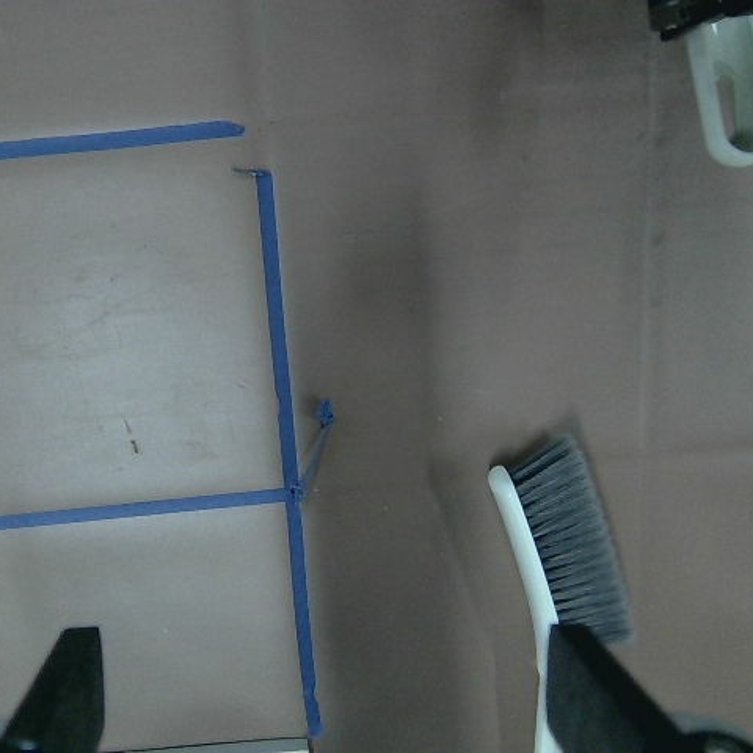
### In which direction and by how much should the end effector translate sideways to align with the handle seen at column 728, row 61? Tell me briefly.
224 mm right, roughly.

### How far should I advance the hand so its fingertips are level with the handle seen at column 728, row 61? Tell me briefly.
About 244 mm along the axis.

### Relative to the claw's center line in the wrist camera, how far up or down is the handle seen at column 728, row 61? Tell me briefly.
198 mm up relative to the gripper axis.

